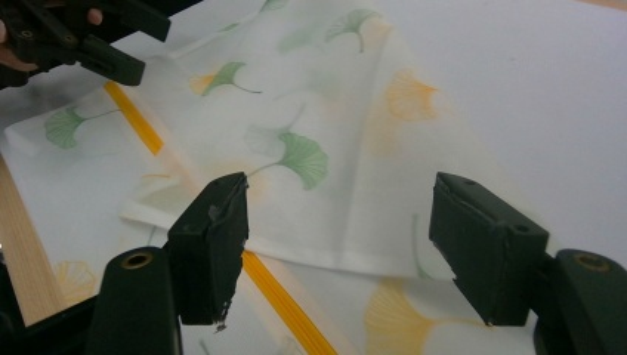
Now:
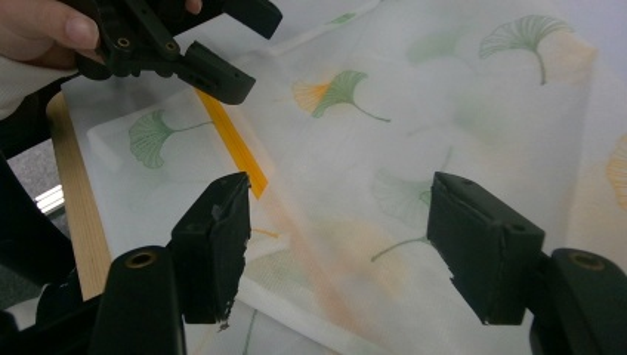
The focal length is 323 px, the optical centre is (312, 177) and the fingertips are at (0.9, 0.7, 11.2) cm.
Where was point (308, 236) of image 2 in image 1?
[193, 174]
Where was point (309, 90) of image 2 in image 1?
[201, 80]
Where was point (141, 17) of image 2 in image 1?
[41, 17]
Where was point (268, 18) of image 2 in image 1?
[160, 24]
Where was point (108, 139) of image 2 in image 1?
[25, 133]
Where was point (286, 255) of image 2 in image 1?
[176, 188]
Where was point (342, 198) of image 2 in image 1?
[221, 146]
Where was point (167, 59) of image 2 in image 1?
[68, 48]
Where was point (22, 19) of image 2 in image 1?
out of view
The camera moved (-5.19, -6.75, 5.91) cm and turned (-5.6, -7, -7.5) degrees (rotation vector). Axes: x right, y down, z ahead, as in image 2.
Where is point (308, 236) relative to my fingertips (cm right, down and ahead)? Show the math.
In image 1: (193, 174)
Lens distortion: small
Corrected for the turn = (193, 174) rotated by (5.6, 7, 7.5) degrees = (239, 130)
Parallax in y = 130 - 236 = -106 px
Pixels from centre = 130 - 177 = -47 px
Depth = (focal length * move down - pixels from centre * move ahead) / parallax = (323 * (-6.75) - (-47) * 5.91) / (-106) = (-2180.25 - (-277.77)) / (-106) = -1902.48 / (-106) = 17.9 cm
Right of the camera = (x - centre x) * depth / focal length = (308 - 312) * 17.9 / 323 = -0.2 cm
Down from the camera = (y - centre y) * depth / focal length = (236 - 177) * 17.9 / 323 = 3.3 cm
Offset = (right, down, depth) - fingertips = (-0.2, 3.3, 17.9) - (0.9, 0.7, 11.2) = (-1.1, 2.6, 6.7) cm
Between the fingers? no
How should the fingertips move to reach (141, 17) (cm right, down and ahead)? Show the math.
In image 1: (41, 17)
Lens distortion: small
Corrected for the turn = (41, 17) rotated by (5.6, 7, 7.5) degrees = (113, -40)
Parallax in y = -40 - 17 = -57 px
Pixels from centre = -40 - 177 = -217 px
Depth = (focal length * move down - pixels from centre * move ahead) / parallax = (323 * (-6.75) - (-217) * 5.91) / (-57) = (-2180.25 - (-1282.47)) / (-57) = -897.78 / (-57) = 15.8 cm
Right of the camera ~ -8.5 cm
Down from the camera ~ -7.9 cm
Offset = (right, down, depth) - fingertips = (-8.5, -7.9, 15.8) - (0.9, 0.7, 11.2) = (-9.4, -8.6, 4.6) cm
Between the fingers? no
